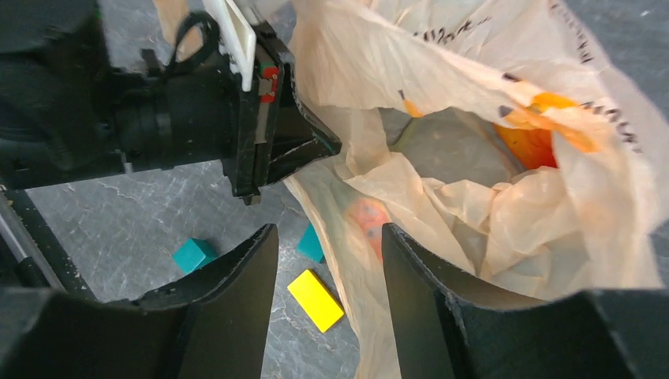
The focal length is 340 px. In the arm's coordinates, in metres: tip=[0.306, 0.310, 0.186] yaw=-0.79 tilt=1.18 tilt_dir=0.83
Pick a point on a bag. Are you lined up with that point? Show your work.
Bag: pixel (495, 66)
Going straight down, the gripper lands at: (349, 255)
Offset right in the image ≈ 0.087 m
Offset up in the image ≈ 0.088 m
Image right, in the arm's axes = (cos(yaw), sin(yaw)) = (cos(-0.79), sin(-0.79)) = (0.704, -0.710)
Image up, in the arm's axes = (-sin(yaw), cos(yaw)) = (0.710, 0.704)
Move = offset right × image right + offset up × image up = 0.087 × (0.704, -0.710) + 0.088 × (0.710, 0.704) = (0.124, 0.000) m
Target = tip + move = (0.306, 0.310) + (0.124, 0.000) = (0.430, 0.310) m
Length of the move = √(0.124² + 0.000²) = 0.124 m
Lined up (within 0.02 m)? 0.124 ≥ 0.02, so no
